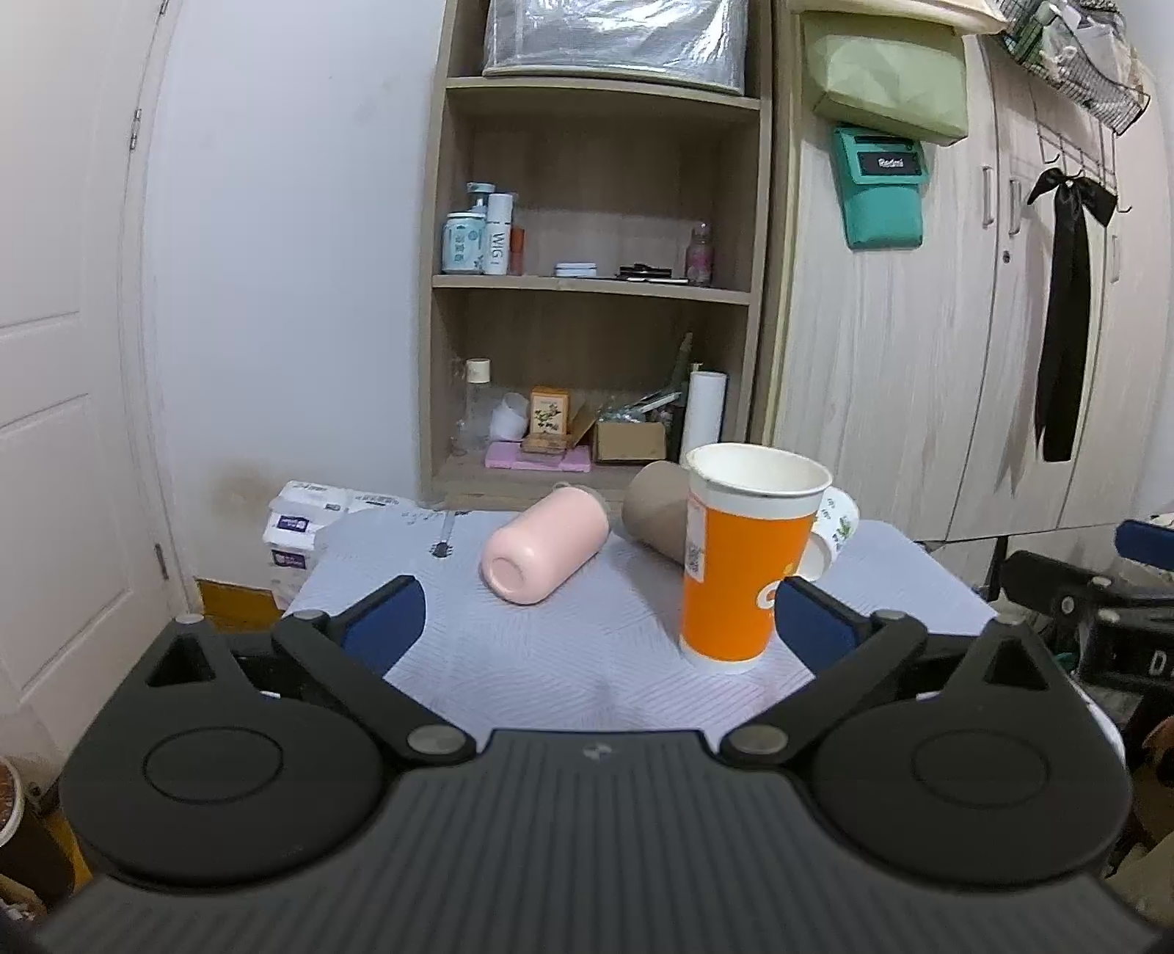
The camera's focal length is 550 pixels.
Query: Quick check: width of the pink cup @ (547, 543)? Answer in a sentence.
Result: Width-wise, the pink cup @ (547, 543) comes in at 62 mm.
Query: How wide does the hand have to open to take the orange cup @ (741, 565)? Answer in a sentence.
Result: The real-world width of the orange cup @ (741, 565) is close to 69 mm.
Query: Could you check which is nearer to the camera, the orange cup @ (741, 565) or the wooden shelf @ (594, 286)? Answer in a sentence.
Result: Between the orange cup @ (741, 565) and the wooden shelf @ (594, 286), the one that comes first in depth is the orange cup.
Query: Along the viewing direction, how far away is the pink cup @ (547, 543)? Answer in a sentence.
Result: The estimated depth of the pink cup @ (547, 543) from the camera is 378 mm.
Query: which one closer to camera, the brown cup @ (657, 510) or the table @ (558, 660)? Answer in a sentence.
Result: Measured from the camera, the closer of the brown cup @ (657, 510) and the table @ (558, 660) is the table.
